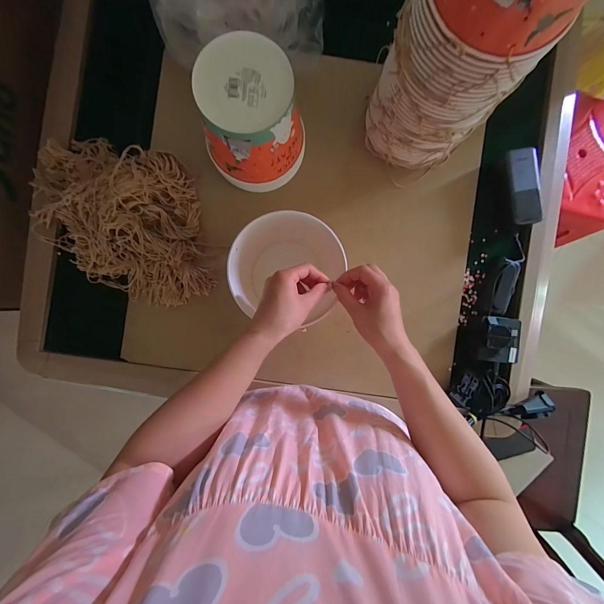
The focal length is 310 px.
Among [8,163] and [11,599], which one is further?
[8,163]

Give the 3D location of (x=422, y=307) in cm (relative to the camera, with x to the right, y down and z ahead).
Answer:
(21.7, 1.0, 56.9)

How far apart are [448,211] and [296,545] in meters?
0.545

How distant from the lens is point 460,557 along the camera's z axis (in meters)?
0.241

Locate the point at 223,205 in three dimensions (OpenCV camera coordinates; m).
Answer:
(-0.145, -0.178, 0.581)

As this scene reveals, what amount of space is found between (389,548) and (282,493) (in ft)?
0.296

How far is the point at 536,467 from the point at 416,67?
108.3cm

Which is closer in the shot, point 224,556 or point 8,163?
point 224,556

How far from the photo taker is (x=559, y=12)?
10.88 inches

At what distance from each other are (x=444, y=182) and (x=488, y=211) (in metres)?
0.101

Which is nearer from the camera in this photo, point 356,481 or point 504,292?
point 356,481

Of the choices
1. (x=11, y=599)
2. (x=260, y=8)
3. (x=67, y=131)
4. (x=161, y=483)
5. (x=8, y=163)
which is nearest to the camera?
(x=11, y=599)

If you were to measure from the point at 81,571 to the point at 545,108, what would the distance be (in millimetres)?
885

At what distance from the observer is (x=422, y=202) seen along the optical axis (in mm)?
562

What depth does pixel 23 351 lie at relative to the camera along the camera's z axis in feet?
1.768

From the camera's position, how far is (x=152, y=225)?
1.677 ft

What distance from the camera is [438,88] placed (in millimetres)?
375

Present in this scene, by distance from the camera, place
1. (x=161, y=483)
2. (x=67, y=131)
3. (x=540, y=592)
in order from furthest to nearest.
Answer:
(x=67, y=131)
(x=161, y=483)
(x=540, y=592)

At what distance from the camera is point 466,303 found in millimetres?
587

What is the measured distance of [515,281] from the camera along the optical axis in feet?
1.878

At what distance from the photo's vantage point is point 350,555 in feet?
0.741

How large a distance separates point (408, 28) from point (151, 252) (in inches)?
18.35

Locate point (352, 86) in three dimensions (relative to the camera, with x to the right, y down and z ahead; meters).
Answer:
(0.087, -0.376, 0.550)
